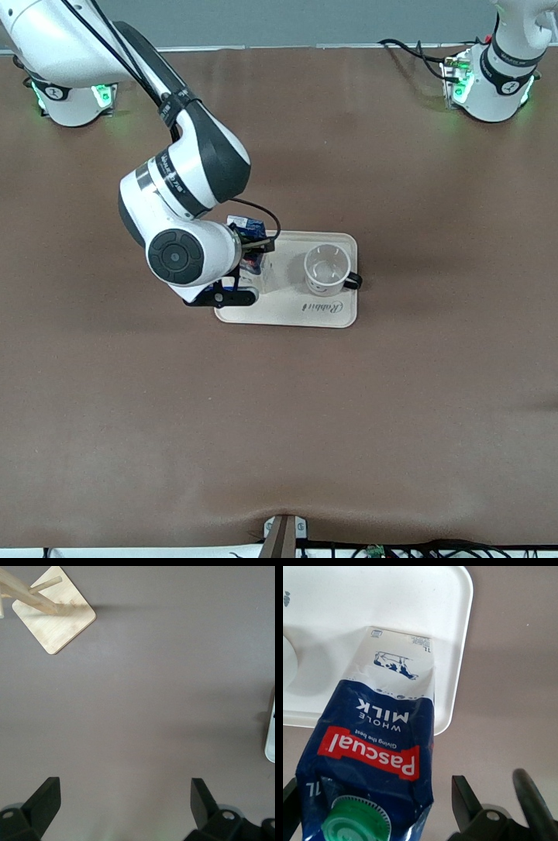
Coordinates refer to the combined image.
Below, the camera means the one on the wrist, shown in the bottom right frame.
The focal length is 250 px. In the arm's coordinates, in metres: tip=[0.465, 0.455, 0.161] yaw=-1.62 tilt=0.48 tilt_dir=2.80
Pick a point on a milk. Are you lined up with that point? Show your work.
Milk: pixel (375, 747)
Spot straight below the gripper: (403, 669)
Offset right in the picture ≈ 0.001 m
Offset up in the picture ≈ 0.038 m, ignoring height (the point only appears below the landing spot because of the viewpoint)
Picture right, in the arm's axes = (cos(yaw), sin(yaw)) = (cos(-1.62), sin(-1.62)) = (-0.049, -0.999)
Picture up, in the arm's axes = (-sin(yaw), cos(yaw)) = (0.999, -0.049)
Move = offset right × picture right + offset up × picture up = 0.001 × (-0.049, -0.999) + 0.038 × (0.999, -0.049) = (0.038, -0.003) m
New position = tip + move = (0.465, 0.455) + (0.038, -0.003) = (0.503, 0.452) m
Distance to move = √(0.038² + (-0.003)²) = 0.038 m
Lined up (within 0.02 m)? 0.038 ≥ 0.02, so no
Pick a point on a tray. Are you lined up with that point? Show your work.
Tray: pixel (348, 594)
Spot straight below the gripper: (403, 669)
Offset right in the picture ≈ -0.058 m
Offset up in the picture ≈ 0.085 m
Picture right, in the arm's axes = (cos(yaw), sin(yaw)) = (cos(-1.62), sin(-1.62)) = (-0.049, -0.999)
Picture up, in the arm's axes = (-sin(yaw), cos(yaw)) = (0.999, -0.049)
Move = offset right × picture right + offset up × picture up = -0.058 × (-0.049, -0.999) + 0.085 × (0.999, -0.049) = (0.088, 0.054) m
New position = tip + move = (0.465, 0.455) + (0.088, 0.054) = (0.553, 0.509) m
Distance to move = √(0.088² + 0.054²) = 0.103 m
Lined up (within 0.02 m)? 0.103 ≥ 0.02, so no
